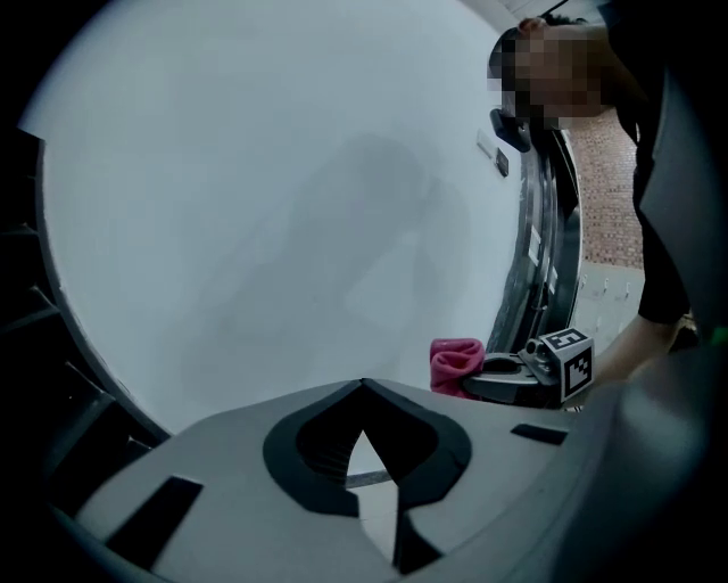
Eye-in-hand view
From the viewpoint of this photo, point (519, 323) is 1.032 m away.
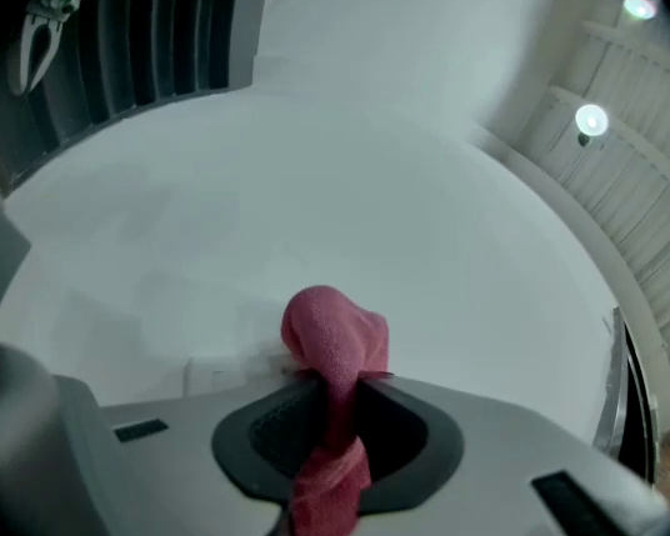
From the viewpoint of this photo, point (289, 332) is 0.111 m away.
